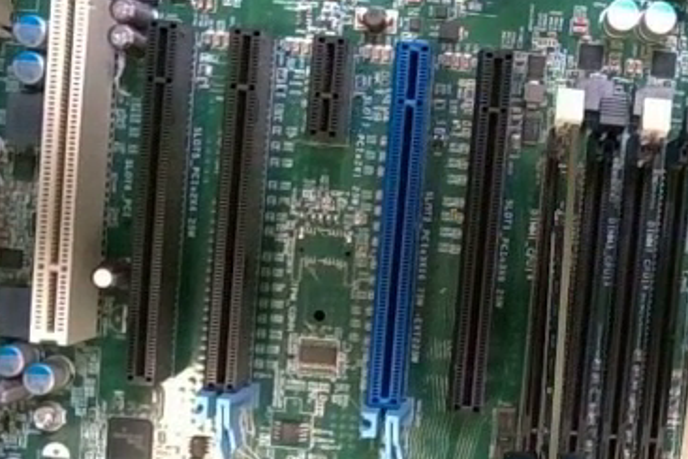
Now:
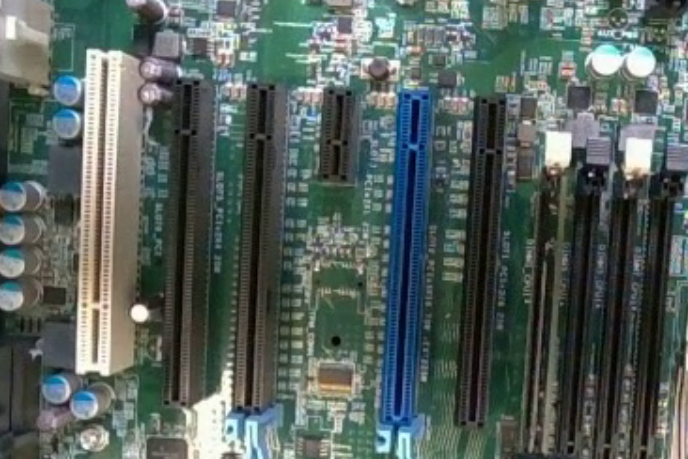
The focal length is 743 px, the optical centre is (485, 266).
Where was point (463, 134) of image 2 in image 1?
[464, 93]
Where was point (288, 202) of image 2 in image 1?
[272, 162]
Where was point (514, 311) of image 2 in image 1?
[514, 287]
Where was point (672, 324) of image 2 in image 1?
[686, 306]
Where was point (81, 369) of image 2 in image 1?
[36, 338]
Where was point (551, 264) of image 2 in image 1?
[560, 235]
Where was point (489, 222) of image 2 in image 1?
[491, 189]
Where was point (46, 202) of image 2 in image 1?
[3, 154]
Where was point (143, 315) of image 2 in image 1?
[107, 280]
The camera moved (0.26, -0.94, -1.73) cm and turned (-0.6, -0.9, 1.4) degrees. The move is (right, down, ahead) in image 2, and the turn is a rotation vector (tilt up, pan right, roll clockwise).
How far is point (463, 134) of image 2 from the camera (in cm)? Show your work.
In image 1: (464, 93)
Lens distortion: small
Corrected for the turn = (464, 93) rotated by (0.6, 0.9, -1.4) degrees = (471, 85)
Parallax in y = 85 - 134 = -49 px
Pixels from centre = 85 - 266 = -181 px
Depth = (focal length × move down - pixels from centre × move ahead) / parallax = (743 × (-0.94) - (-181) × (-1.73)) / (-49) = (-698.42 - 313.13) / (-49) = -1011.55 / (-49) = 20.6 cm
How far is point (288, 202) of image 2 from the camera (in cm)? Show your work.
In image 1: (272, 162)
Lens distortion: small
Corrected for the turn = (272, 162) rotated by (0.6, 0.9, -1.4) degrees = (282, 160)
Parallax in y = 160 - 202 = -42 px
Pixels from centre = 160 - 266 = -106 px
Depth = (focal length × move down - pixels from centre × move ahead) / parallax = (743 × (-0.94) - (-106) × (-1.73)) / (-42) = (-698.42 - 183.38) / (-42) = -881.8 / (-42) = 21.0 cm
